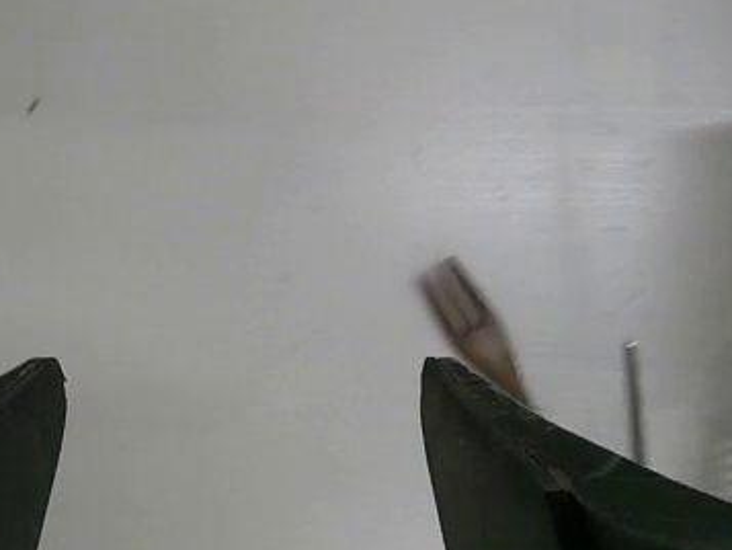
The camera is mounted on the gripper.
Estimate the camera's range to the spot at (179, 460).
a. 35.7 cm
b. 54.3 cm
a. 35.7 cm
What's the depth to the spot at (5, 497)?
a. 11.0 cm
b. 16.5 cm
a. 11.0 cm
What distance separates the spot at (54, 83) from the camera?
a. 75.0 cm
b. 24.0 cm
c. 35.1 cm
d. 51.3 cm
c. 35.1 cm
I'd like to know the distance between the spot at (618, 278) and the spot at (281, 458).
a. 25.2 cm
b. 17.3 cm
b. 17.3 cm
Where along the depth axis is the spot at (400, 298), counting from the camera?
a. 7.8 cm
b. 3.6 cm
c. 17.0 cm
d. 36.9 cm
d. 36.9 cm
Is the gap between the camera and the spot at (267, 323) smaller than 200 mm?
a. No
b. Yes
a. No
